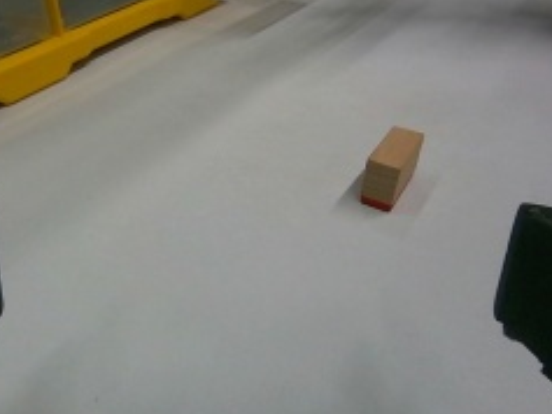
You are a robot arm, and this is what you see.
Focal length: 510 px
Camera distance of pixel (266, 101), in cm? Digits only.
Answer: 32.3
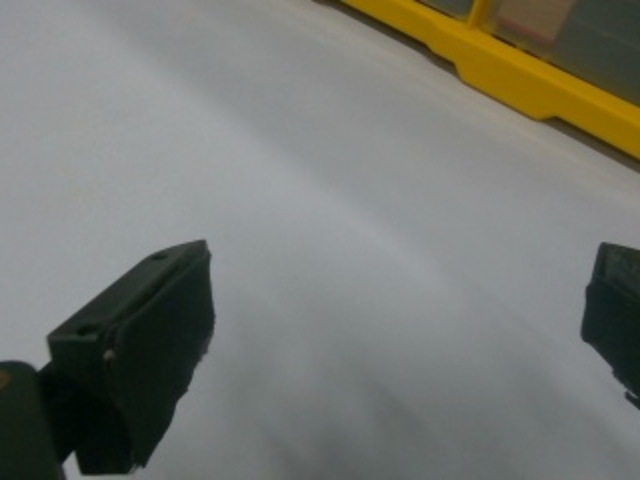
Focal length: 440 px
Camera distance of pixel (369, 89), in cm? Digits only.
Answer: 23.7
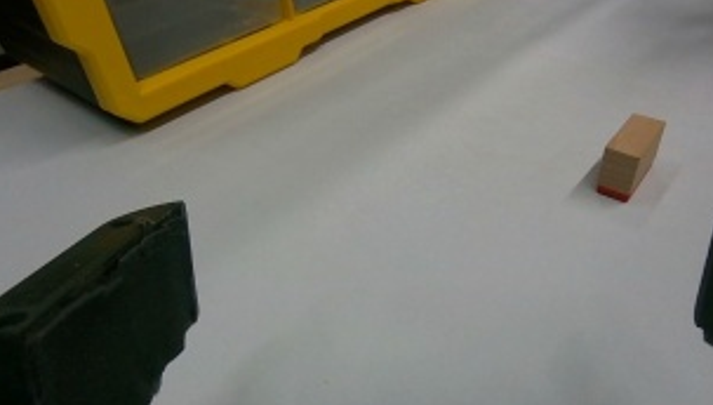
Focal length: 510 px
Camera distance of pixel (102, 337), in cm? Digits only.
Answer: 6.8
